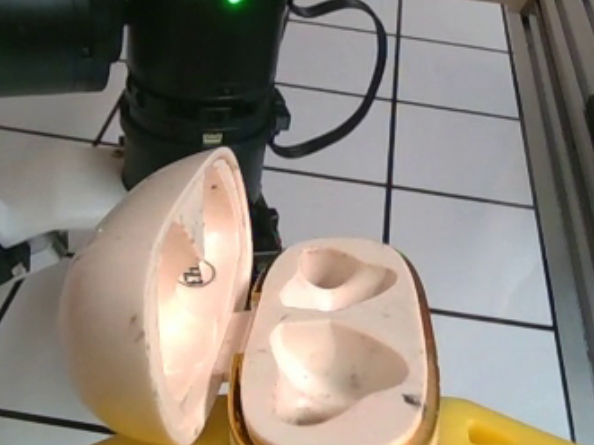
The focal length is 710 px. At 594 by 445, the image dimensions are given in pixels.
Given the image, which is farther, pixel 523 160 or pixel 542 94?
pixel 542 94

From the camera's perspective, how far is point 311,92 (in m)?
0.545

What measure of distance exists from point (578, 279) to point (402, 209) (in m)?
0.117

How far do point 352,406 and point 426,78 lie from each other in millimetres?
525

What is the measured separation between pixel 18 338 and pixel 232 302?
30.8 centimetres

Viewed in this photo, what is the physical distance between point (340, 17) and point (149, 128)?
0.409 m

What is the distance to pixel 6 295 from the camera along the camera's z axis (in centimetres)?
39.0

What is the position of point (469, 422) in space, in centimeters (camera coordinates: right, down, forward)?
(1.9, 2.3, 8.1)

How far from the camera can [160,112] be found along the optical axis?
0.844 feet

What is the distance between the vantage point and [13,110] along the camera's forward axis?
499 mm

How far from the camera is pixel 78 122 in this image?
495mm

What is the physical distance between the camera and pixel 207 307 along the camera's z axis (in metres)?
0.094

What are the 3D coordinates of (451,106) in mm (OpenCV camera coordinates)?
(121, -90, 546)

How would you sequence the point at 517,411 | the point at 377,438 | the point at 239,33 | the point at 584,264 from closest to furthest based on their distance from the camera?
the point at 377,438
the point at 239,33
the point at 517,411
the point at 584,264

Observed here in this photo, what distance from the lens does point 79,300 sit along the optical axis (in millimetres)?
70

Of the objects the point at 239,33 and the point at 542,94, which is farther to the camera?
the point at 542,94

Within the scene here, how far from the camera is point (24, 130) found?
48.7 centimetres

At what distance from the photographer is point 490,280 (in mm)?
423

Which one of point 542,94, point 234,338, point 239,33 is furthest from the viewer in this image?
point 542,94

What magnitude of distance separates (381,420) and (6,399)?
321 millimetres

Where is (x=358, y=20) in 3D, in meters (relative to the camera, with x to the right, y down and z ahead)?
(0.055, -0.182, 0.628)

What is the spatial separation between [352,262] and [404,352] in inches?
0.93
